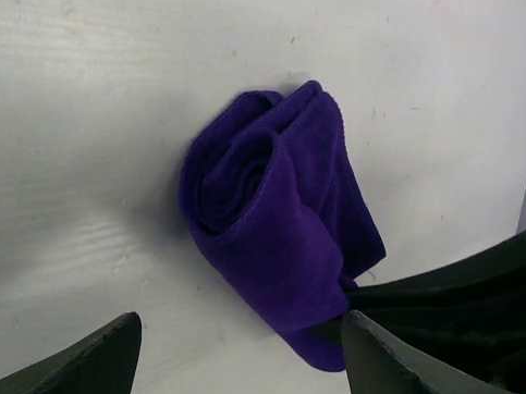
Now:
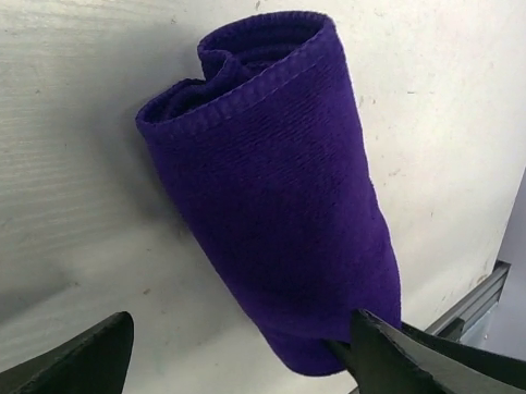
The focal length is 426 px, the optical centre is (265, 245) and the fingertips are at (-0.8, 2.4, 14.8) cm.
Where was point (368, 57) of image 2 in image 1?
[377, 79]
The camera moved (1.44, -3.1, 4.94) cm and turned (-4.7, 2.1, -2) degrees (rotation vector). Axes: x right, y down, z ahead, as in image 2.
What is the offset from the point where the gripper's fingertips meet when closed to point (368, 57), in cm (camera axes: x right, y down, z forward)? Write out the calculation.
In image 1: (377, 79)
Lens distortion: small, but the parallax is too slight for a reliable depth
Depth ≈ 25.0 cm
Right of the camera = (x - centre x) · depth / focal length = (368 - 265) · 25.0 / 426 = 6.0 cm
Down from the camera = (y - centre y) · depth / focal length = (57 - 245) · 25.0 / 426 = -11.0 cm
Offset = (right, down, depth) - fingertips = (6.0, -11.0, 25.0) - (-0.8, 2.4, 14.8) = (6.8, -13.4, 10.2) cm
Between the fingers? no
